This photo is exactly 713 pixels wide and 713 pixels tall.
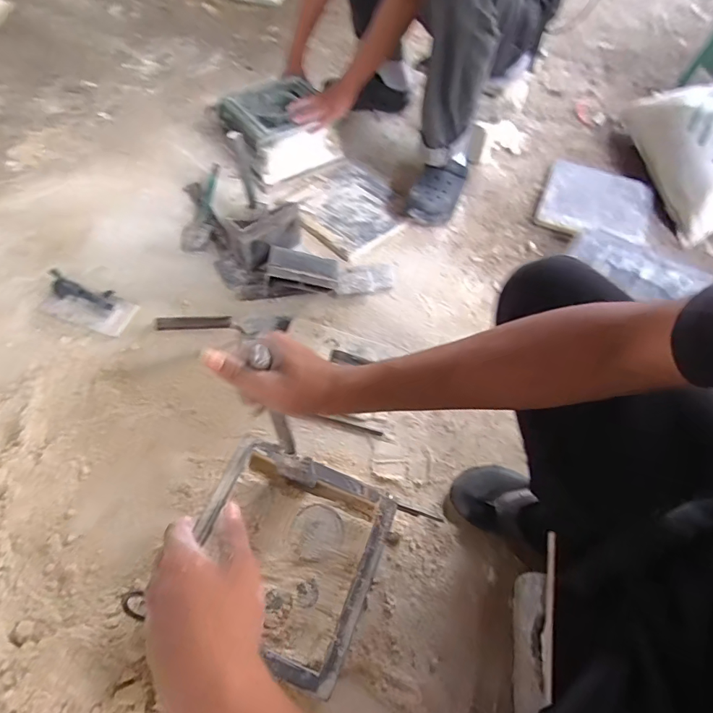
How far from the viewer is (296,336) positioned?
2.928 ft

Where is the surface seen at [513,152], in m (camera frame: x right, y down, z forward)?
(0.423, -0.550, 1.225)

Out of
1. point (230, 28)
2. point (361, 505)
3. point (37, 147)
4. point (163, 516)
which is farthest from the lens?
point (230, 28)

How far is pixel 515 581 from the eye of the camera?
26.11 inches

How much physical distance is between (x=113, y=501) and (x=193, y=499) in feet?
0.426

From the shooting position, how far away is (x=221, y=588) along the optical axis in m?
0.281

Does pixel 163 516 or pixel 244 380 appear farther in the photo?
pixel 163 516

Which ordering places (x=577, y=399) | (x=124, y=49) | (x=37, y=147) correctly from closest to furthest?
(x=577, y=399)
(x=37, y=147)
(x=124, y=49)

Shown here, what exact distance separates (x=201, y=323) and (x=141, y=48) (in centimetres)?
122.8

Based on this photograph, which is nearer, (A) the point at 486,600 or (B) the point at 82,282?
(A) the point at 486,600

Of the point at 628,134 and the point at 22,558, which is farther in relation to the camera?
the point at 628,134

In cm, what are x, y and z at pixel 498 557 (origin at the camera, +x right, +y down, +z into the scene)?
(21.7, 30.6, 69.1)

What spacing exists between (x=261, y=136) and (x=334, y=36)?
779 mm

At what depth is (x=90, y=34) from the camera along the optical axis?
1.464 meters

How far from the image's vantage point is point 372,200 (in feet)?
3.583

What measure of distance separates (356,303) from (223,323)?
0.884 feet

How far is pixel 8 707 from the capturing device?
0.576 m

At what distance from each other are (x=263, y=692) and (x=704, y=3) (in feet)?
8.681

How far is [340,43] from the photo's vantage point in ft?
4.981

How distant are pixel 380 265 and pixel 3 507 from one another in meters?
0.791

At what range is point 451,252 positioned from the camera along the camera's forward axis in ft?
3.387

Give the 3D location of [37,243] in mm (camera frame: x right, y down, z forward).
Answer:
(-700, -249, 996)

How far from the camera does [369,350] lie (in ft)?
2.901
